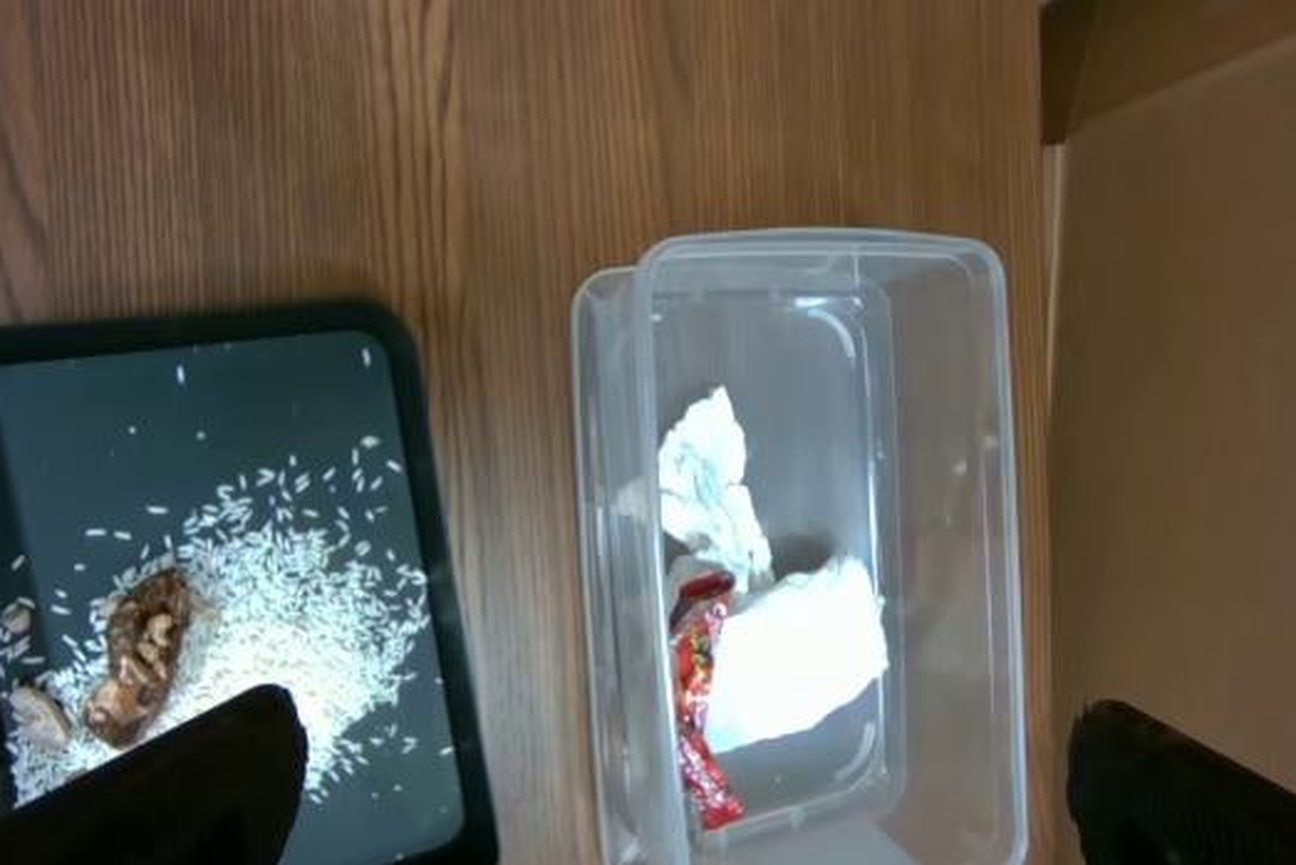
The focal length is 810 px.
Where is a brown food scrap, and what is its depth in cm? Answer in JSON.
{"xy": [147, 628], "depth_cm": 31.9}
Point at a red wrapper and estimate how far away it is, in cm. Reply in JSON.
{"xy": [707, 593], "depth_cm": 37.9}
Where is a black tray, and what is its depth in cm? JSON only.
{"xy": [283, 385], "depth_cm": 35.2}
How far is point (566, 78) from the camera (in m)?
0.40
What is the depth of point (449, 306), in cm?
38.1
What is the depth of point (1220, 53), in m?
0.47
